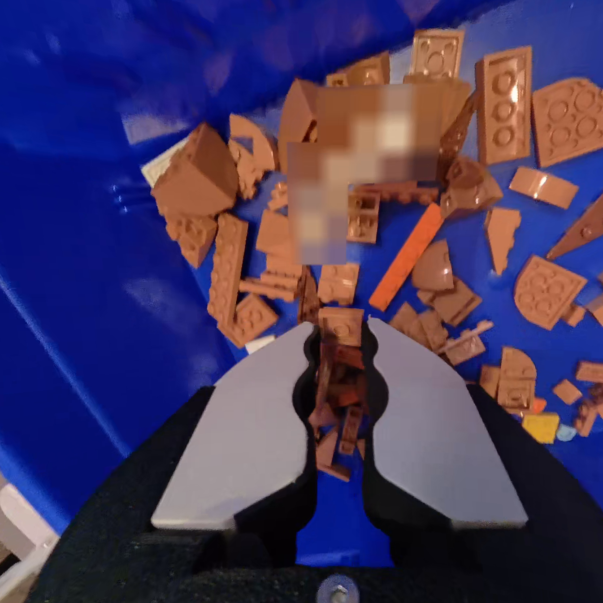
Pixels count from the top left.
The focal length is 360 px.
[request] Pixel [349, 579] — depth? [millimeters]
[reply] 46 mm
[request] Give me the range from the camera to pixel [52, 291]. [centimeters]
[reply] 12.0 cm
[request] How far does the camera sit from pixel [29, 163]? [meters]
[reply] 0.127 m
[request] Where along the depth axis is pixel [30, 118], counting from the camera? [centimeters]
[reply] 11.4 cm
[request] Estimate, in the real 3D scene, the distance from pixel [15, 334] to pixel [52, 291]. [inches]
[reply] 0.7 in
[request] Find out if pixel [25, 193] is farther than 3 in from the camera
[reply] yes
